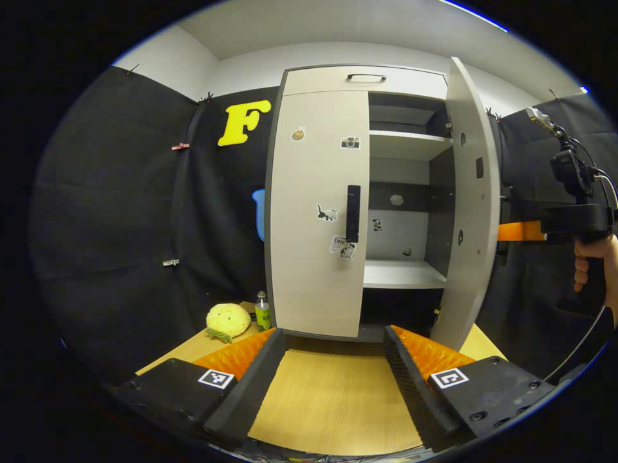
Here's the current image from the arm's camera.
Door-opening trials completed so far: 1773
Please report the distance between the lens and the small green bottle @ 262,312. Use inches.
Answer:
27.6
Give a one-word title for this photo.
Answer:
Cabinet
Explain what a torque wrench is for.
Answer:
A torque wrench tightens a bolt or nut to a chosen torque.
From this vantage point, how far off is the shelves @ 402,275? Use inches.
Answer:
22.1
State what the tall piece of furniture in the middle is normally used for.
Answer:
Storing things
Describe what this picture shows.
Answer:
A wide-angle view shows a pale cabinet with one door open, a yellow plush toy and a small bottle beside it, and black and orange gripper fingers in front.
Any idea how far the small green bottle @ 262,312 is from the shelves @ 402,275? Use inches.
Answer:
20.2
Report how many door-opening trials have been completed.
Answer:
1773 trials
